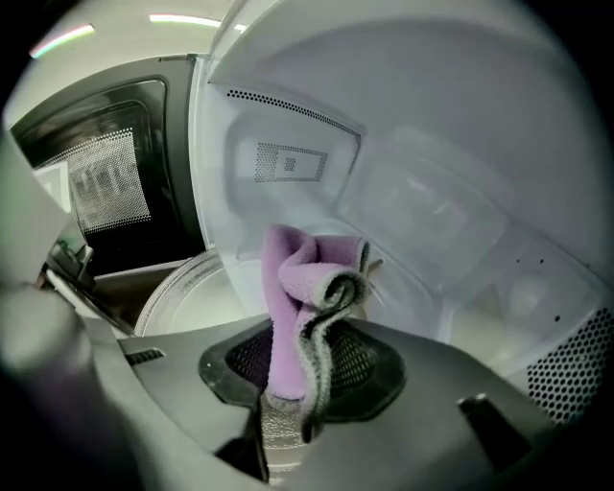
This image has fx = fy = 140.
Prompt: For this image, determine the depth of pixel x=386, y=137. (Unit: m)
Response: The camera is 0.186 m from pixel x=386, y=137.

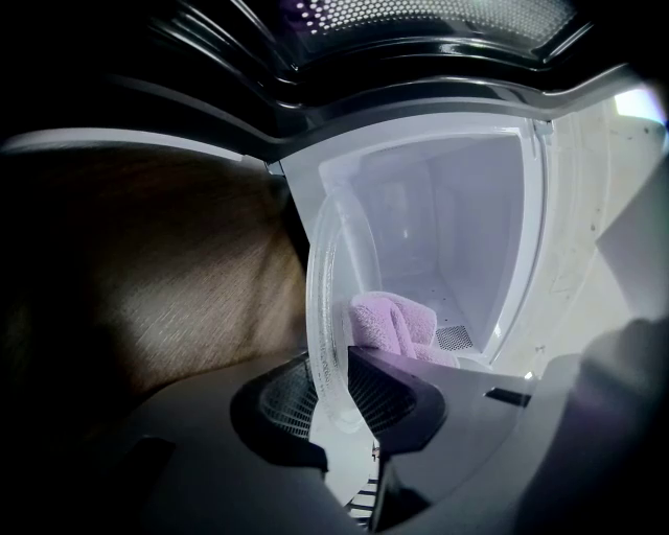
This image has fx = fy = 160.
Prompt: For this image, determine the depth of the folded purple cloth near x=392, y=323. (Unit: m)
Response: The camera is 0.111 m from the folded purple cloth near x=392, y=323.

